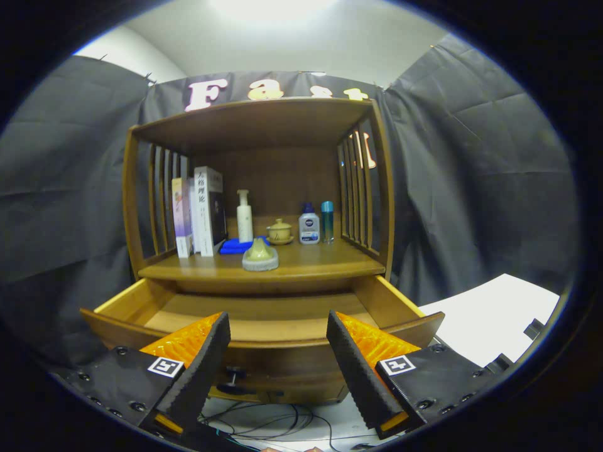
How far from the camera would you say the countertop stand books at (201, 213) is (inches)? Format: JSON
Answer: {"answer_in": 19.2}
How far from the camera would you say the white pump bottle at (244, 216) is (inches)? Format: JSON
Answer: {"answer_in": 23.0}
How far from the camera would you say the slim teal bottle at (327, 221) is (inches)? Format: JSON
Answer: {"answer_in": 24.4}
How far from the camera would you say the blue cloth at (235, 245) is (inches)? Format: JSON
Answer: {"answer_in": 21.0}
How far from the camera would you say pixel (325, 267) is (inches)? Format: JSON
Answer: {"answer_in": 15.7}
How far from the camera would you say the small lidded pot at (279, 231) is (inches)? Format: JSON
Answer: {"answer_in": 23.8}
